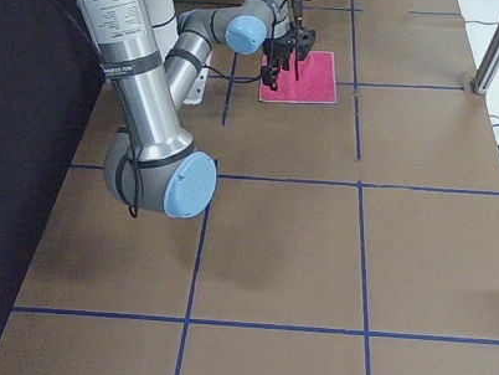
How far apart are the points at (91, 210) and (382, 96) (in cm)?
92.4
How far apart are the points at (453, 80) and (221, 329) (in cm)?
107.5
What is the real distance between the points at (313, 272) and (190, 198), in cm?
43.5
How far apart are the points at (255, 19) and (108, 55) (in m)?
0.364
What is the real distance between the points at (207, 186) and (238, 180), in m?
0.437
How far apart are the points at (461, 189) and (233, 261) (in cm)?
63.6
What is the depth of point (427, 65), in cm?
152.0
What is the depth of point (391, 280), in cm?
108.3
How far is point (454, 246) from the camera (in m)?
1.129
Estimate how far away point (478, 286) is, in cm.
107.0
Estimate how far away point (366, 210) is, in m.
1.191
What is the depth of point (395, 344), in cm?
99.2
